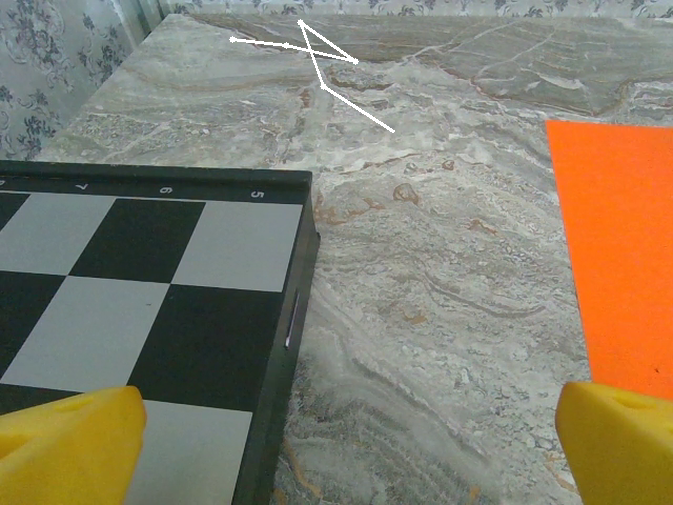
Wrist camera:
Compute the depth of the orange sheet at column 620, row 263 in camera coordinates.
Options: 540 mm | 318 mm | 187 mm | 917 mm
187 mm
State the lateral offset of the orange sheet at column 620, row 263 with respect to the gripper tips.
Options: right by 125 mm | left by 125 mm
right by 125 mm
